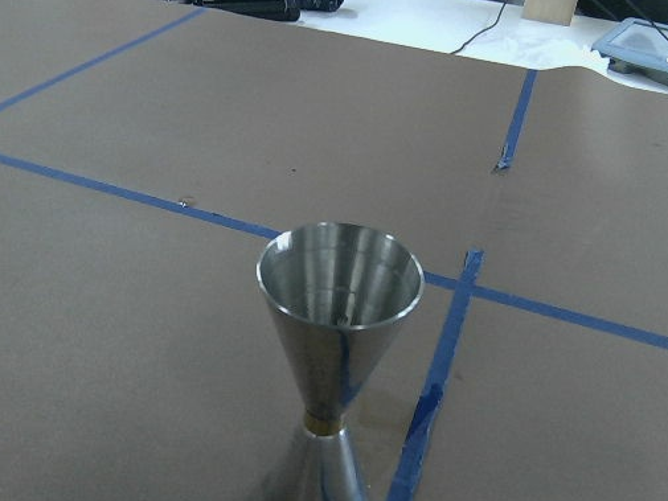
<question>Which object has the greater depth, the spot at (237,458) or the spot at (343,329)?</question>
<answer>spot at (237,458)</answer>
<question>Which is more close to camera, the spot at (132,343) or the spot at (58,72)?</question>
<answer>spot at (132,343)</answer>
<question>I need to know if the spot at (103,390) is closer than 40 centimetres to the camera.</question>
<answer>Yep.</answer>
